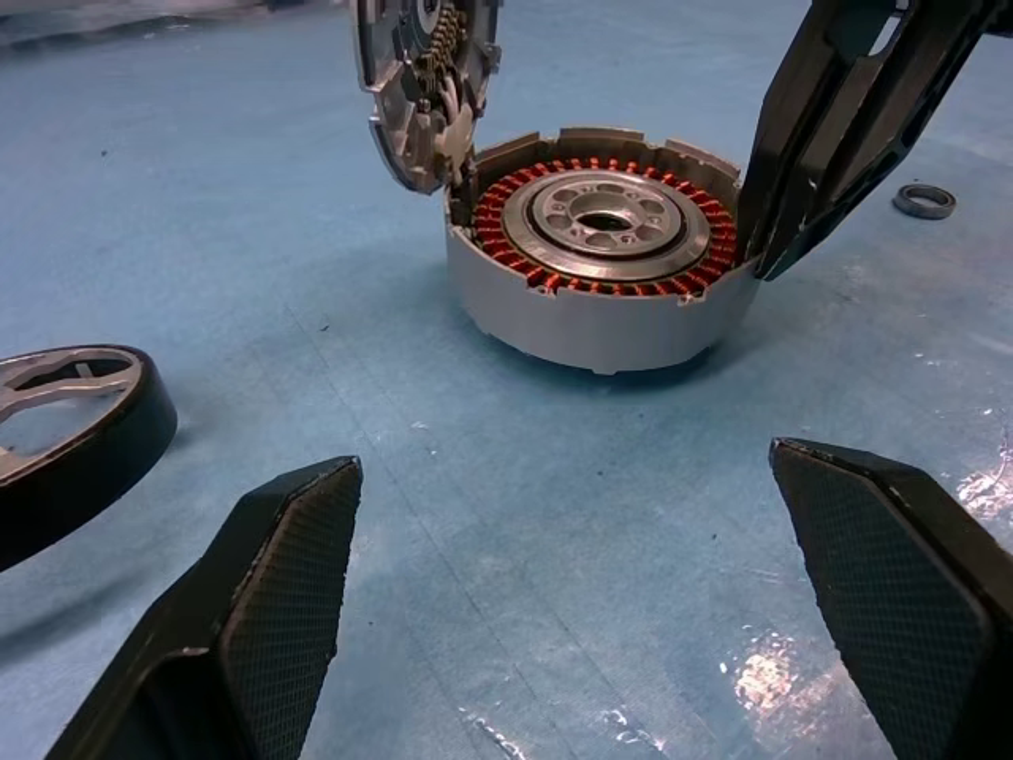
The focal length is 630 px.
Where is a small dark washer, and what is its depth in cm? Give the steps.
Location: (923, 200)
Opposite edges: (891, 201), (955, 201)
Size in pixels = 955 - 891 = 64 px
True size: about 2.5 cm
Depth = focal length * true size / size in pixels = 630 * 2.5 / 64 = 24.6 cm
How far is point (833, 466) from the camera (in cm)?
8.3
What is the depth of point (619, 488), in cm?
14.9
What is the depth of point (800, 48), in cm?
13.9
